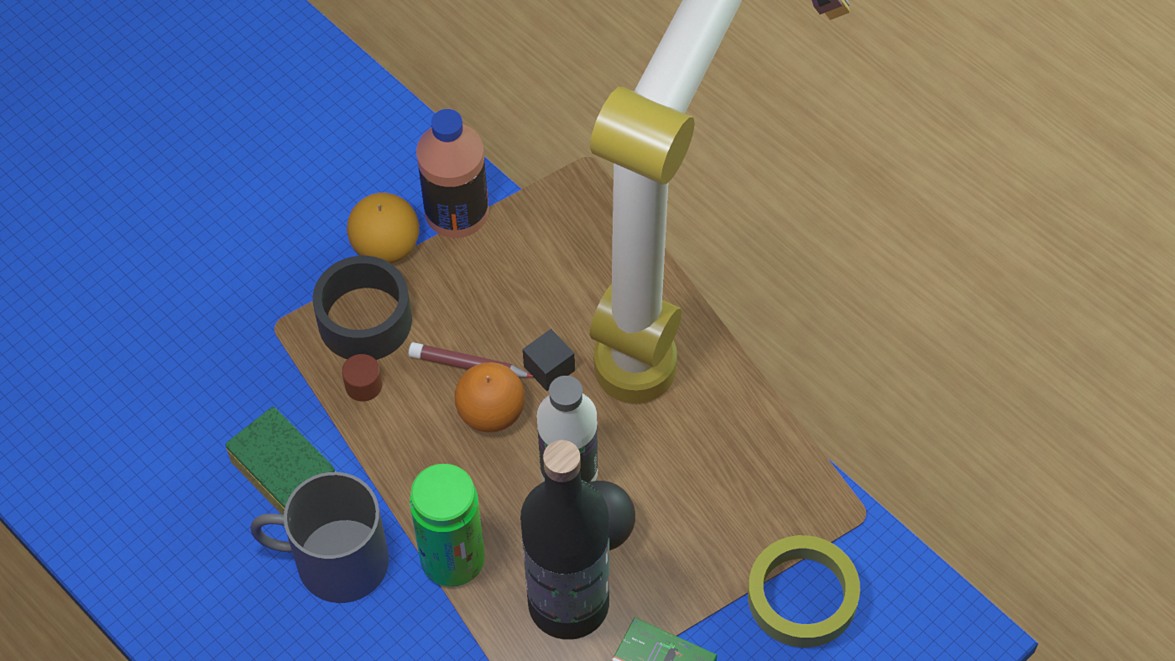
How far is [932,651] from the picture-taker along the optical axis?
209.8 cm

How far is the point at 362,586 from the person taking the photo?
6.927 feet

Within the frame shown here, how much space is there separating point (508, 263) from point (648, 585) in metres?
0.38

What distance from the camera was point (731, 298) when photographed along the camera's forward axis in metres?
3.36

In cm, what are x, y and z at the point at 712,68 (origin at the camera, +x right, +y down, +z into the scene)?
(19.5, -41.0, 356.8)

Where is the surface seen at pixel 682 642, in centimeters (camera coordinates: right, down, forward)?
(8.6, 28.2, 206.2)

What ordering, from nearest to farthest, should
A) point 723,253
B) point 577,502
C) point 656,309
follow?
point 577,502, point 656,309, point 723,253

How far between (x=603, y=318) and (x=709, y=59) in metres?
0.30

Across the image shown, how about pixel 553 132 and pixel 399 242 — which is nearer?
pixel 399 242

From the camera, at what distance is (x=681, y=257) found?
3.40m

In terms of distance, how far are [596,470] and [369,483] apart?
21.8 centimetres

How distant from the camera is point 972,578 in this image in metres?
3.13

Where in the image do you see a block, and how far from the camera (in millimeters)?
(548, 359), 2210 millimeters

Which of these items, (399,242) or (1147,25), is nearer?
(399,242)

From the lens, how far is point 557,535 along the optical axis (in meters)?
1.93

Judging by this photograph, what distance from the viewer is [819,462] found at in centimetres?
219.2

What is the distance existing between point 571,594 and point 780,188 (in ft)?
5.06

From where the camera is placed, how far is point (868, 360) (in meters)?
3.31
